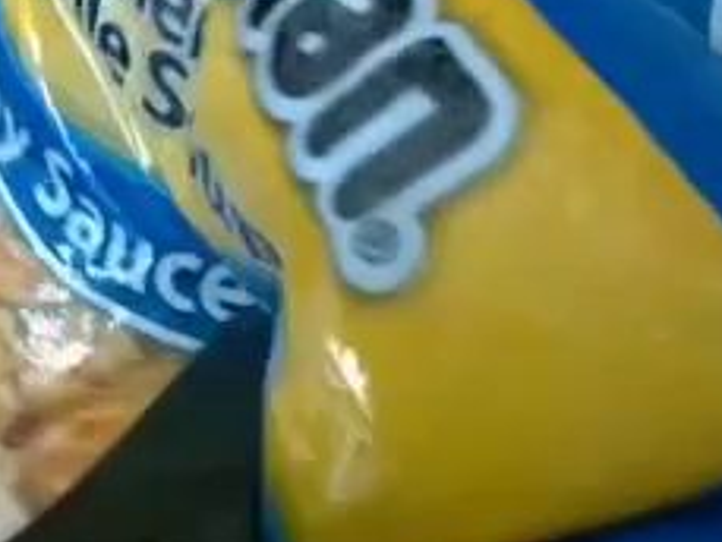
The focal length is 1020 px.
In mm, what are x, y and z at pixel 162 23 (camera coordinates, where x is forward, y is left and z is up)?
(86, 17, 21)

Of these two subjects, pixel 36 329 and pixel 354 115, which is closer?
pixel 354 115

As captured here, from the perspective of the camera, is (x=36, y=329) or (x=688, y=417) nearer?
(x=688, y=417)

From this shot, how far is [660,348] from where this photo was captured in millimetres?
67

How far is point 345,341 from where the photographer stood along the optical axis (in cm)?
7.0

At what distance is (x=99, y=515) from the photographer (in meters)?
0.06

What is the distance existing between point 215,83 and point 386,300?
24 millimetres

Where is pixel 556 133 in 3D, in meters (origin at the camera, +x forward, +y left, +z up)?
(0.069, -0.013, 0.009)

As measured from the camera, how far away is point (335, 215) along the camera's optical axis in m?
0.07

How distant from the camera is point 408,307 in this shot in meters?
0.07

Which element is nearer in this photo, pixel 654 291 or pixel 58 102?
pixel 654 291

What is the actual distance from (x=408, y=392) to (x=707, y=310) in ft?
0.06

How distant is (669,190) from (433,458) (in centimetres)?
2.3

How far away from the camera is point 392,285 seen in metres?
0.07

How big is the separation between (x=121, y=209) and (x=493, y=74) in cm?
4.3

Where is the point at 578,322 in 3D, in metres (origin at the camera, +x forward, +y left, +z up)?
(0.067, -0.013, -0.003)

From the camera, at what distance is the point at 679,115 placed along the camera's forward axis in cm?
7.1

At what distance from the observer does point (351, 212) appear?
0.07 meters

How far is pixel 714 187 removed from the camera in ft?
0.23

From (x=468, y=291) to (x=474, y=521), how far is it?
0.047 ft
